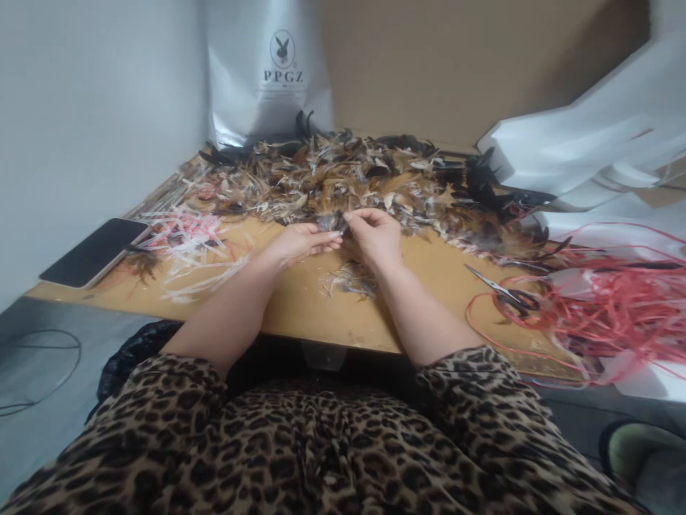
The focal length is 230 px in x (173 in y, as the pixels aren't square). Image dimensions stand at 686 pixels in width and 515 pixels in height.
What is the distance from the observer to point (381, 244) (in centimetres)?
31.4

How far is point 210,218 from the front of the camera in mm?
391

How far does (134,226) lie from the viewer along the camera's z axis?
1.107 feet

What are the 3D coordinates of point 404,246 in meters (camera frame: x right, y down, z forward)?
(0.120, -0.029, 0.474)

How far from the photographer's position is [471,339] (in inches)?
11.54

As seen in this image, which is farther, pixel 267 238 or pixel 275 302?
pixel 267 238

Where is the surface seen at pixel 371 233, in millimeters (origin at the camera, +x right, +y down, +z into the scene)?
(36, -43, 313)

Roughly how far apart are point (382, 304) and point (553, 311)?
0.297 meters

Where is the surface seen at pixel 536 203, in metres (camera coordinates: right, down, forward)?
(0.466, -0.177, 0.628)

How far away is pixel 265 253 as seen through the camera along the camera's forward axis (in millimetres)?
296

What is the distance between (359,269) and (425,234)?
0.609ft

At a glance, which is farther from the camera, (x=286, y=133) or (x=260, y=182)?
(x=286, y=133)

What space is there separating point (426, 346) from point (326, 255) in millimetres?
232

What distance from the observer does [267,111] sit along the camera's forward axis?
45.6 cm

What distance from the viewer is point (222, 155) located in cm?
46.2

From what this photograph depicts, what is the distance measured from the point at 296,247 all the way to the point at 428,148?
0.626 meters

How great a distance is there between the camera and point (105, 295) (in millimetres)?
285

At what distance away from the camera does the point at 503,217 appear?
0.549 metres

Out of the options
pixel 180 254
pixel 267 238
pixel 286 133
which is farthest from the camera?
pixel 286 133

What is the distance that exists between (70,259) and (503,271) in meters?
0.737

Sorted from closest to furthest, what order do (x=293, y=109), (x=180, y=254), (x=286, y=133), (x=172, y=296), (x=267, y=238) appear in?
(x=172, y=296), (x=180, y=254), (x=267, y=238), (x=293, y=109), (x=286, y=133)

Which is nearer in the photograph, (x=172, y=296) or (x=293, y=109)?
(x=172, y=296)

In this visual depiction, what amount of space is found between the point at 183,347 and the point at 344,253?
0.990ft
